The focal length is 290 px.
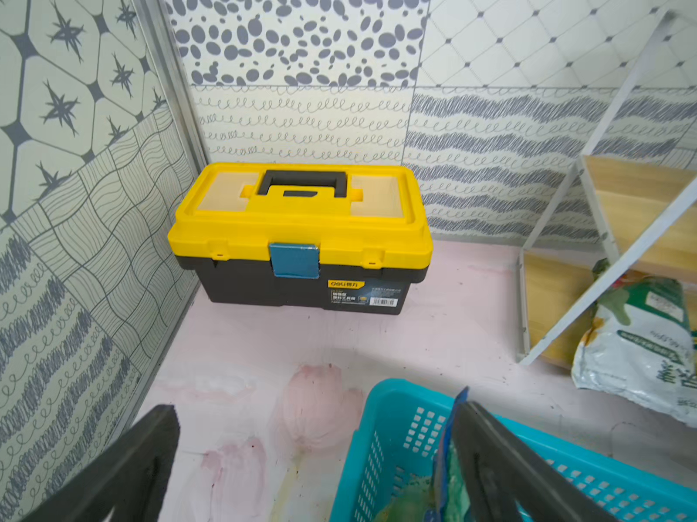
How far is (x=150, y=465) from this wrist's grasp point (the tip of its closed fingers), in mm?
48

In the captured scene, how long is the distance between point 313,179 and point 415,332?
0.276 meters

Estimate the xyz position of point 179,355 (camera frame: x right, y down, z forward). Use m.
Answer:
(-0.262, 0.136, 0.427)

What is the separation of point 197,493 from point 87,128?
0.426 metres

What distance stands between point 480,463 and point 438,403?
0.788ft

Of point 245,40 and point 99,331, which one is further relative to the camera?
point 245,40

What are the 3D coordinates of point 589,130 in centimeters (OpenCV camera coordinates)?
(37.9, -19.5, 51.0)

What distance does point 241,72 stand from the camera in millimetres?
460

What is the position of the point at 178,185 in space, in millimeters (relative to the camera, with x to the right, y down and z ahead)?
(-319, -131, 512)

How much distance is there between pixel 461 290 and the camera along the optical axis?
21.46 inches

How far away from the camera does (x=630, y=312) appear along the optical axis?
41.6 centimetres

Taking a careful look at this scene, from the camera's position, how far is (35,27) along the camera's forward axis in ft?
0.832

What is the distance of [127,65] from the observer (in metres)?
0.374

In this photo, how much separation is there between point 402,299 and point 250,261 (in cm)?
23.4

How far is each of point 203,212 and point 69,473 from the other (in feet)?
1.129

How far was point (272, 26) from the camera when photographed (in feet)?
1.373

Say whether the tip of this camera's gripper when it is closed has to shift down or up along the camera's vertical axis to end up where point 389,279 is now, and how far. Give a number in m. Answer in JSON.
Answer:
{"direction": "up", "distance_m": 0.025}

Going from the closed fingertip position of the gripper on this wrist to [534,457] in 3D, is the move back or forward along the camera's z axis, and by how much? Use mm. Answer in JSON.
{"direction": "back", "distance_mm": 20}

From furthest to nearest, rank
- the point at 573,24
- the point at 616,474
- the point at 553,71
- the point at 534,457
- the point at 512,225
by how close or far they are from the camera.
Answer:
the point at 512,225 > the point at 553,71 > the point at 573,24 > the point at 616,474 > the point at 534,457

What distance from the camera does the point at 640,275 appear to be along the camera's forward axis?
0.453m

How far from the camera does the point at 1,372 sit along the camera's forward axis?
245 millimetres

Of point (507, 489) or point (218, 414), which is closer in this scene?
point (507, 489)

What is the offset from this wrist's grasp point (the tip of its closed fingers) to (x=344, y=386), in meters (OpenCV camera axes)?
(0.003, 0.117, 0.322)

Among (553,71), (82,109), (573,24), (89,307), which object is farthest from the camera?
(553,71)

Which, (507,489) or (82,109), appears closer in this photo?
(507,489)

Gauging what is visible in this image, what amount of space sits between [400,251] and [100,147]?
40.1cm

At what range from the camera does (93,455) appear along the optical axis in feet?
1.191
